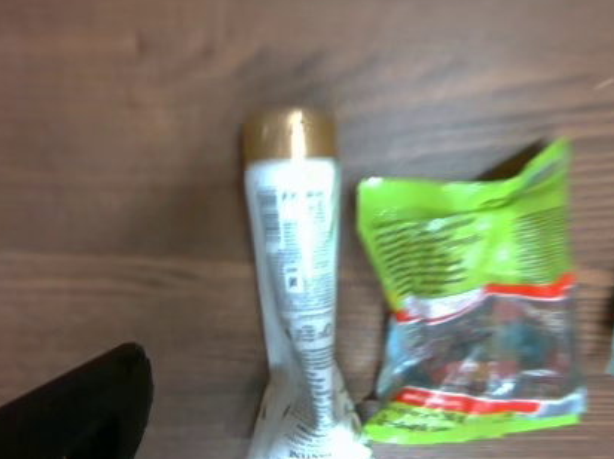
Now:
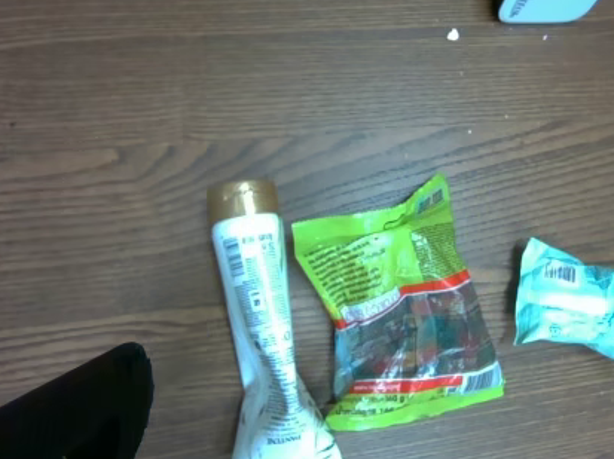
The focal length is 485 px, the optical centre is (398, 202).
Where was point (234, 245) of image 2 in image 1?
[270, 200]
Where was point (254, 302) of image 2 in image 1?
[290, 280]
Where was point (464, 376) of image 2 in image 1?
[541, 403]
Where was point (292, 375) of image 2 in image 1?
[328, 381]
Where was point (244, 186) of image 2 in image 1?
[294, 117]
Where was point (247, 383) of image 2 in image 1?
[273, 367]
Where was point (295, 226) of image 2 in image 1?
[362, 186]
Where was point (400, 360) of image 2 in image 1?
[467, 370]
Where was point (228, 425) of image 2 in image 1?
[245, 407]
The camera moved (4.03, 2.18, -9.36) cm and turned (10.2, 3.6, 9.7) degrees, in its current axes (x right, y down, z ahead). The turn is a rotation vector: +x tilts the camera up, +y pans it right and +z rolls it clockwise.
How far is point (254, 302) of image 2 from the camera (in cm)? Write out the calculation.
In image 1: (290, 280)
Lens distortion: small
Without the rotation = (290, 280) rotated by (-10.2, -3.6, -9.7) degrees = (275, 395)
Disparity in y = 395 - 302 = 93 px
Pixels from centre = 395 - 202 = 193 px
Depth = (focal length × move down - pixels from centre × move ahead) / disparity = (485 × 2.18 - 193 × (-9.36)) / 93 = (1057.3 - (-1806.48)) / 93 = 2863.78 / 93 = 30.8 cm
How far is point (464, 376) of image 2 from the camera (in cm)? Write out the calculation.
In image 1: (541, 403)
Lens distortion: small
Without the rotation = (541, 403) rotated by (-10.2, -3.6, -9.7) degrees = (561, 480)
Disparity in y = 480 - 376 = 104 px
Pixels from centre = 480 - 202 = 278 px
Depth = (focal length × move down - pixels from centre × move ahead) / disparity = (485 × 2.18 - 278 × (-9.36)) / 104 = (1057.3 - (-2602.08)) / 104 = 3659.38 / 104 = 35.2 cm
